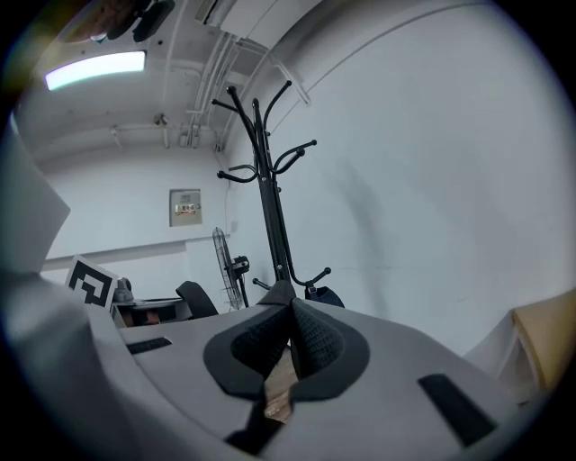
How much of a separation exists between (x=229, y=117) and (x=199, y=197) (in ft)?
4.93

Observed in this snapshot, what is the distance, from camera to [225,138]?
7.276ft

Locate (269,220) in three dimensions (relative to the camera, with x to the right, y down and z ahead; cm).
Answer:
(-5.4, -3.0, 38.3)

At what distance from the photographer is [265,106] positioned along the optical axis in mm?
1238

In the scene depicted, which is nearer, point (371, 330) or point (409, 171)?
point (371, 330)

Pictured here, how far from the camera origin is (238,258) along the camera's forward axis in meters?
1.30

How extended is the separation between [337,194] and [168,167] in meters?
2.78

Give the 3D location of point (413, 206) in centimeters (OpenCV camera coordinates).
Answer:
(48.5, -9.4, 41.6)

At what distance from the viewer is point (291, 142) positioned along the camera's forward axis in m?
0.97

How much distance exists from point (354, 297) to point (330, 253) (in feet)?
0.89

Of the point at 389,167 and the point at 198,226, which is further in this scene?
the point at 198,226

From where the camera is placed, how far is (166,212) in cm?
172.8

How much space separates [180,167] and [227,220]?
4.309ft

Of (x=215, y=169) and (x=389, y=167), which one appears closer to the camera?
(x=389, y=167)

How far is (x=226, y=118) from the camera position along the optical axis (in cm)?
184.7

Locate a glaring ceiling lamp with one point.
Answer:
[94, 69]

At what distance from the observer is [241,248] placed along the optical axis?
2.03m

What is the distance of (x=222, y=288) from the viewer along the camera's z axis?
205.4 cm
